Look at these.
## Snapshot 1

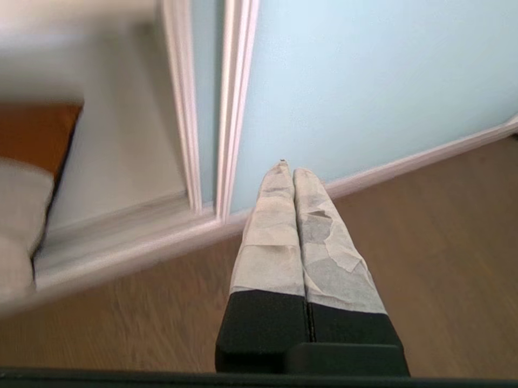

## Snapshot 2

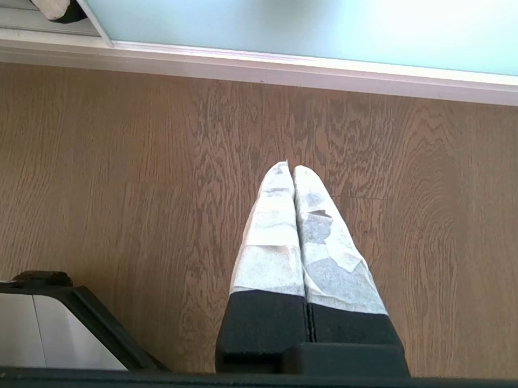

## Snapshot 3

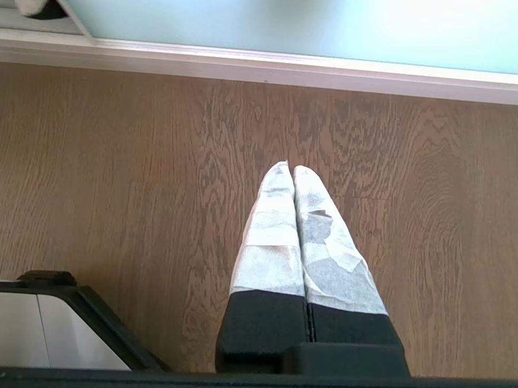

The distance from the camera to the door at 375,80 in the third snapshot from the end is 50.6 cm.
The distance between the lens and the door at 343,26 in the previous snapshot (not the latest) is 54.6 cm.
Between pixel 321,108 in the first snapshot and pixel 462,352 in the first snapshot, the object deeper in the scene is pixel 462,352 in the first snapshot.
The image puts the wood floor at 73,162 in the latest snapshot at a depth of 67.1 cm.
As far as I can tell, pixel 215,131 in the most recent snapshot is 69.3 cm from the camera.
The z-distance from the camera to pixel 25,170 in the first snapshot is 60.9 cm.
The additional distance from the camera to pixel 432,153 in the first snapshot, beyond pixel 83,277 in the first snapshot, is 23.1 cm.
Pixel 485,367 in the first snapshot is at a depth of 77.2 cm.
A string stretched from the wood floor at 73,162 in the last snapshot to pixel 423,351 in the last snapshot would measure 76.3 cm.
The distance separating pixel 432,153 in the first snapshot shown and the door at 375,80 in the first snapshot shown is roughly 50.9 cm.
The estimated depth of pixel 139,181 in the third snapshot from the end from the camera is 75.0 cm.
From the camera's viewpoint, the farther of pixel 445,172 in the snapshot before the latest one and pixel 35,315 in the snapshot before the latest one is pixel 445,172 in the snapshot before the latest one.
